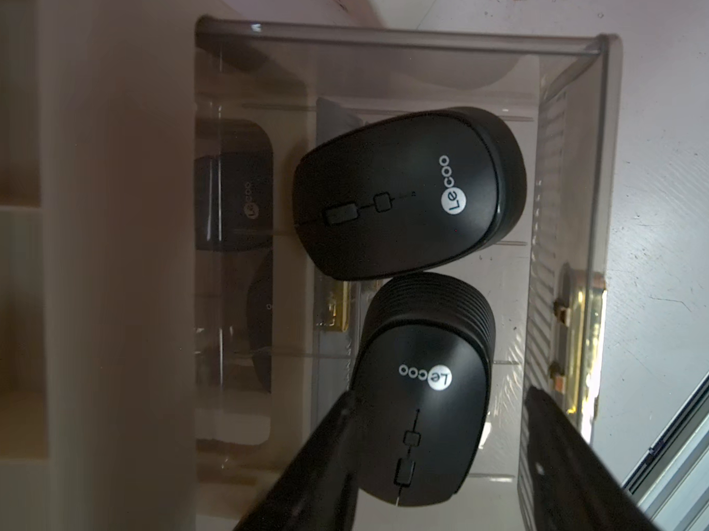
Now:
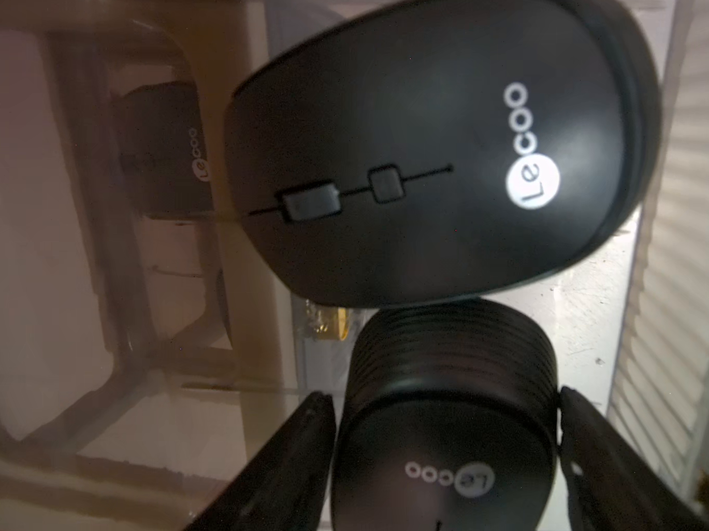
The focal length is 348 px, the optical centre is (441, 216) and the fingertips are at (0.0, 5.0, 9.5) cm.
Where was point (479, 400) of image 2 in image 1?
[443, 326]
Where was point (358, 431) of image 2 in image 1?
[373, 344]
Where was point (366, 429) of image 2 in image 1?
[377, 342]
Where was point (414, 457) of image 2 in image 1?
[404, 361]
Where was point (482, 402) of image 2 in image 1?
[445, 327]
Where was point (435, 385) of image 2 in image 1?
[417, 316]
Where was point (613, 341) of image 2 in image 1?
[524, 317]
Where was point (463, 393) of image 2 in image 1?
[434, 321]
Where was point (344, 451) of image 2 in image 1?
[364, 358]
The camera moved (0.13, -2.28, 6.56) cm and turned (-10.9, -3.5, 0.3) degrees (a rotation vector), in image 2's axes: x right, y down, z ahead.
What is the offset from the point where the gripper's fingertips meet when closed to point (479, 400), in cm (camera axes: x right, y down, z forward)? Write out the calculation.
Same point in image 1: (443, 326)
Lens distortion: small
Without the rotation = (443, 326) rotated by (10.9, 3.5, -0.3) degrees = (464, 257)
Shift in y = 257 - 400 = -143 px
Pixels from centre = 257 - 216 = 41 px
Depth = (focal length * move down - pixels from centre * move ahead) / shift = (348 * (-2.28) - 41 * 6.56) / (-143) = (-793.44 - 268.96) / (-143) = -1062.4 / (-143) = 7.4 cm
Right of the camera: about 0.8 cm
Down from the camera: about 3.7 cm
From the fingertips = (right, down, depth) - fingertips = (0.8, 3.7, 7.4) - (0.0, 5.0, 9.5) = (0.8, -1.3, -2.1) cm
Would closing now pinch that exact spot? no
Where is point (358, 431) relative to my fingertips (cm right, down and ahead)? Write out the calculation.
Same point in image 1: (373, 344)
Lens distortion: small
Without the rotation = (373, 344) rotated by (10.9, 3.5, -0.3) degrees = (398, 272)
Shift in y = 272 - 431 = -159 px
Pixels from centre = 272 - 216 = 56 px
Depth = (focal length * move down - pixels from centre * move ahead) / shift = (348 * (-2.28) - 56 * 6.56) / (-159) = (-793.44 - 367.36) / (-159) = -1160.8 / (-159) = 7.3 cm
Right of the camera: about -1.7 cm
Down from the camera: about 4.2 cm
From the fingertips = (right, down, depth) - fingertips = (-1.7, 4.2, 7.3) - (0.0, 5.0, 9.5) = (-1.7, -0.8, -2.2) cm
Would closing now pinch that exact spot? maybe
